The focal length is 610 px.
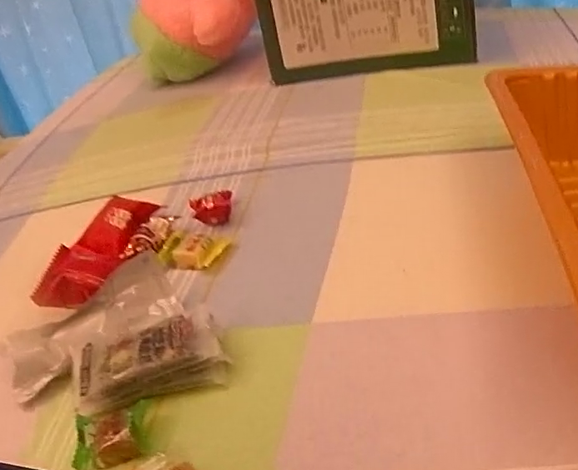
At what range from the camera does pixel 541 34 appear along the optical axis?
627 mm

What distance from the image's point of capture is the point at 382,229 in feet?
1.244

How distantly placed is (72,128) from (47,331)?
41.0cm

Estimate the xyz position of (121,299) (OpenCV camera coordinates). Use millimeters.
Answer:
(-96, 33, 350)

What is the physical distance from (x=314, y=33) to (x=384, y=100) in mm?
112

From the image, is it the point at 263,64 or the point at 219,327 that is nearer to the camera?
the point at 219,327

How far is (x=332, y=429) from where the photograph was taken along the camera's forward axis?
0.866ft

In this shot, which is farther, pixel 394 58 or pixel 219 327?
pixel 394 58

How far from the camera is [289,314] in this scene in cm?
33.6

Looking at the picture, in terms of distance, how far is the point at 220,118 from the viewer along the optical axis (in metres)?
0.582

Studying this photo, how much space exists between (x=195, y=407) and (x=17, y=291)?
0.218m

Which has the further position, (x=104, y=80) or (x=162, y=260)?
(x=104, y=80)

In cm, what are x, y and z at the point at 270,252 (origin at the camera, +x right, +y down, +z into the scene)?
(-1.1, 1.1, 38.7)

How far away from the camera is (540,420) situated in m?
0.238

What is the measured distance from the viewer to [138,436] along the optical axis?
0.279 metres

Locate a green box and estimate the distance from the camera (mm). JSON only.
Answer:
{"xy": [367, 14], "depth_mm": 568}

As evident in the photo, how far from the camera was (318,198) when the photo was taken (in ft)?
1.394

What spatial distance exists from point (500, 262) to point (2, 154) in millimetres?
1294

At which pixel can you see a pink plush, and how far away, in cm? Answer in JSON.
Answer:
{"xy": [192, 14], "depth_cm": 64.6}
